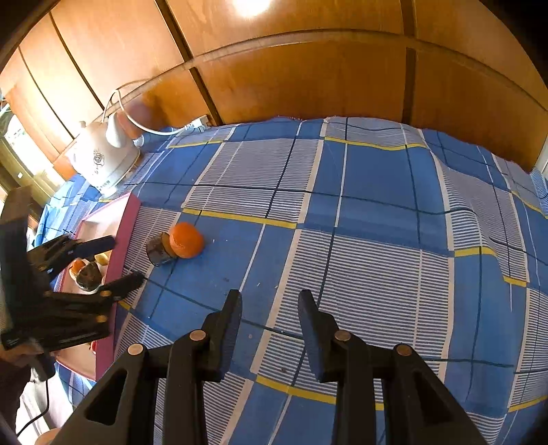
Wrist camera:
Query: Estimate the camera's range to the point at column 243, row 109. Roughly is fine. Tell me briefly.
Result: Looking through the camera, the point at column 243, row 109 is about 0.37m away.
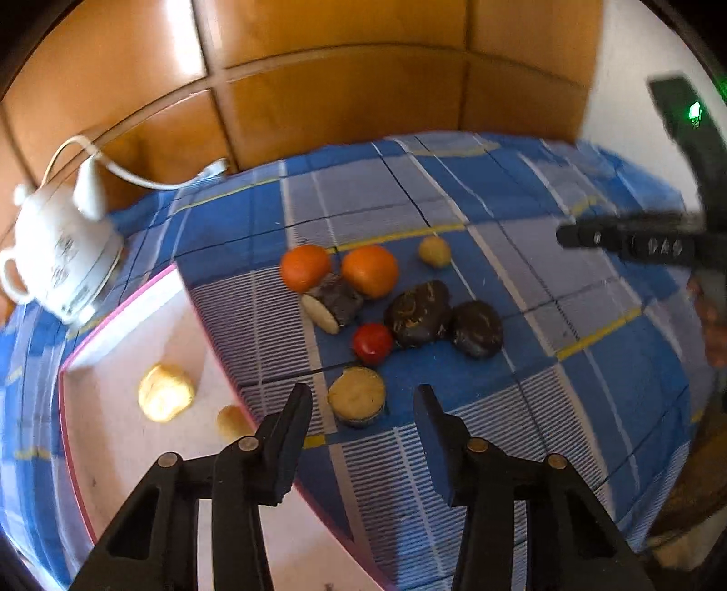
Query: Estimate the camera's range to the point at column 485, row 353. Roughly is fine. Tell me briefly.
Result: Looking through the camera, the point at column 485, row 353 is about 0.17m away.
